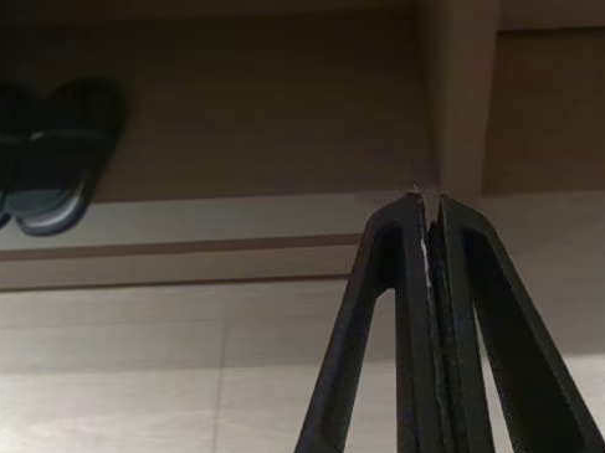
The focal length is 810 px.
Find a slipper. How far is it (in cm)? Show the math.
Location: (81, 116)
Edge pixels: (28, 141), (102, 171)
Size in pixels = √((102 - 28)² + (171 - 141)²) = 80 px
True size ≈ 10.3 cm
Depth = focal length · true size / size in pixels = 810 · 10.3 / 80 = 104.3 cm
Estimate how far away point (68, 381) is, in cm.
90.3
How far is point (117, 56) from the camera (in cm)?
120.5
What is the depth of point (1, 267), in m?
0.958
